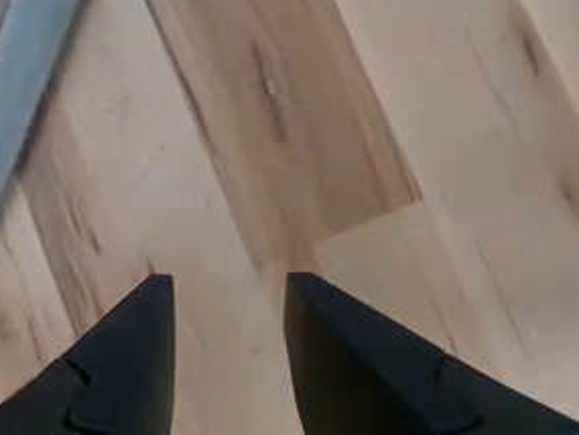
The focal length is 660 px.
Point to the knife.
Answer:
(3, 82)

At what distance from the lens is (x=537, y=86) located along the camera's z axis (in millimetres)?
171

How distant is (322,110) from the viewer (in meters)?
0.162

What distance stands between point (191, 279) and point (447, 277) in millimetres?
60

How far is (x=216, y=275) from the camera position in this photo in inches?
6.06

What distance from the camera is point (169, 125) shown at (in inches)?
6.14

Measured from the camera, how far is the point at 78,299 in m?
0.148

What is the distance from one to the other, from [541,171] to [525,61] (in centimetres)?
2.7

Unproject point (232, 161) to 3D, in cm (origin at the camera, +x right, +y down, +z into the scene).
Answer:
(-1.4, -1.3, 15.7)

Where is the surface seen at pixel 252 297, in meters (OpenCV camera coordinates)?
(-0.009, 0.018, 0.155)

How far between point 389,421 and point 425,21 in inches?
4.84

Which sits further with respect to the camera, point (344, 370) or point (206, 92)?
point (206, 92)

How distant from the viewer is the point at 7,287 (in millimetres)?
146

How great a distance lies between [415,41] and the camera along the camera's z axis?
16.8cm

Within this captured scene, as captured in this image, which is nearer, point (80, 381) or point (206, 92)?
point (80, 381)

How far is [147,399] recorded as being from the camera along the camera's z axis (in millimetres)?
69

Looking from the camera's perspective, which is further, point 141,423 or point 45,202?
point 45,202
